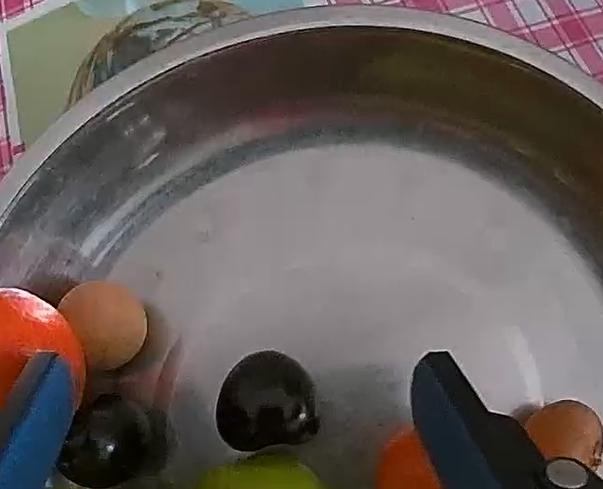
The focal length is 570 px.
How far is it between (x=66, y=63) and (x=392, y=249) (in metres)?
0.136

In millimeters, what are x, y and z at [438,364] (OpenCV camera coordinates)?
(26, 22, 103)

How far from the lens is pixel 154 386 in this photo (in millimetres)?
161

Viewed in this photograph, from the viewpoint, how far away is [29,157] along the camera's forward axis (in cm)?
14.7

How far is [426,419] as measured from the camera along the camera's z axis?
0.340 ft

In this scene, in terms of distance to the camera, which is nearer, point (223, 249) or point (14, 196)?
point (14, 196)

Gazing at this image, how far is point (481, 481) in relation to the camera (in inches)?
3.08

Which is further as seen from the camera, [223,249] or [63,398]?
[223,249]

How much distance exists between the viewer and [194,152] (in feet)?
0.557

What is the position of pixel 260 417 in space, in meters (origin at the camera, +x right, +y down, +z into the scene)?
(-0.010, 0.043, 0.138)

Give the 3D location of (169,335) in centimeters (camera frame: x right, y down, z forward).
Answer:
(-3.9, 2.7, 16.5)

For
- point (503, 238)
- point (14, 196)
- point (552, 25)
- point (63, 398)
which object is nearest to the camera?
point (63, 398)

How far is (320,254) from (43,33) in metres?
0.139

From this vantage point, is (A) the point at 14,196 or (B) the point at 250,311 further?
(B) the point at 250,311

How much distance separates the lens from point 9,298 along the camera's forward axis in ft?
0.411

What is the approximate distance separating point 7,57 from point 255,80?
0.361 ft

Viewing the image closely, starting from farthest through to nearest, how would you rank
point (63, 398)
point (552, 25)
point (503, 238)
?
point (552, 25)
point (503, 238)
point (63, 398)

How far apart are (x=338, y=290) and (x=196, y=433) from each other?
0.193 feet

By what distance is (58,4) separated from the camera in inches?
7.84

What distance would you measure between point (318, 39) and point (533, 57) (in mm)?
63

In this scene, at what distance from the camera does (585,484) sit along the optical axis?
2.77 inches

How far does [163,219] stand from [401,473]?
0.102 meters

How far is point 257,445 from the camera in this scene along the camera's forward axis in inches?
5.51
